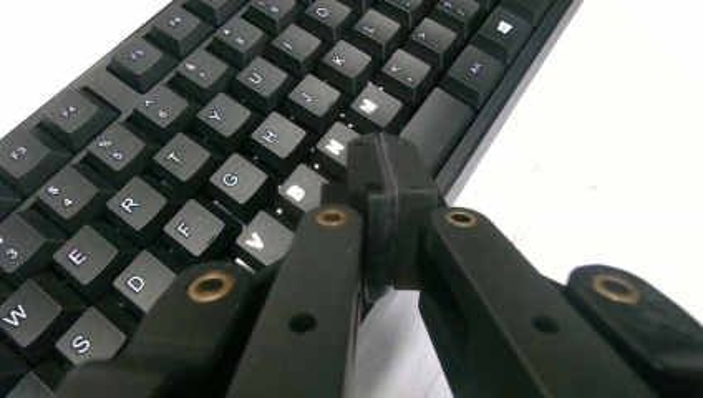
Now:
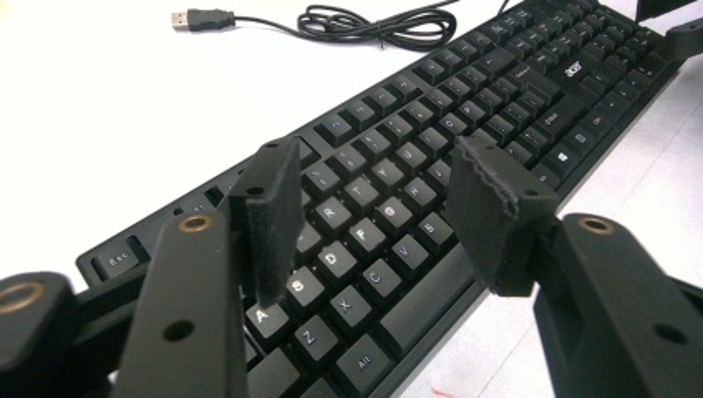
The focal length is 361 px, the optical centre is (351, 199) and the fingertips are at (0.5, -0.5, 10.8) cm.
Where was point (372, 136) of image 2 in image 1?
[198, 61]
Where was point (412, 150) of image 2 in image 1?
[263, 69]
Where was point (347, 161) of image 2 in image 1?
[157, 112]
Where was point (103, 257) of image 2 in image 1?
out of view
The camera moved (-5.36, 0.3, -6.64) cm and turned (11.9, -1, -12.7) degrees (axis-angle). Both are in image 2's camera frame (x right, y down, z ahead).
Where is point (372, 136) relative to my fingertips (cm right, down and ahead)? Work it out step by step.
Match in image 1: (198, 61)
Lens distortion: small
Corrected for the turn = (198, 61) rotated by (-11.9, 1, 12.7) degrees = (238, 115)
Shift in x = 238 - 372 = -134 px
Pixels from centre = 238 - 351 = -113 px
Depth = (focal length * move right - pixels from centre * move ahead) / shift = (361 * (-5.36) - (-113) * (-6.64)) / (-134) = (-1934.96 - 750.32) / (-134) = -2685.28 / (-134) = 20.0 cm
Right of the camera = (x - centre x) * depth / focal length = (372 - 351) * 20.0 / 361 = 1.2 cm
Down from the camera = (y - centre y) * depth / focal length = (136 - 199) * 20.0 / 361 = -3.5 cm
Offset = (right, down, depth) - fingertips = (1.2, -3.5, 20.0) - (0.5, -0.5, 10.8) = (0.7, -3.0, 9.2) cm
Would closing now pinch that exact spot? no
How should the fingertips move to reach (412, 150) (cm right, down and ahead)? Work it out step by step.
Match in image 1: (263, 69)
Lens distortion: small
Corrected for the turn = (263, 69) rotated by (-11.9, 1, 12.7) degrees = (295, 134)
Shift in x = 295 - 412 = -117 px
Pixels from centre = 295 - 351 = -56 px
Depth = (focal length * move right - pixels from centre * move ahead) / shift = (361 * (-5.36) - (-56) * (-6.64)) / (-117) = (-1934.96 - 371.84) / (-117) = -2306.8 / (-117) = 19.7 cm
Right of the camera = (x - centre x) * depth / focal length = (412 - 351) * 19.7 / 361 = 3.3 cm
Down from the camera = (y - centre y) * depth / focal length = (150 - 199) * 19.7 / 361 = -2.7 cm
Offset = (right, down, depth) - fingertips = (3.3, -2.7, 19.7) - (0.5, -0.5, 10.8) = (2.8, -2.2, 8.9) cm
Would closing now pinch that exact spot? no
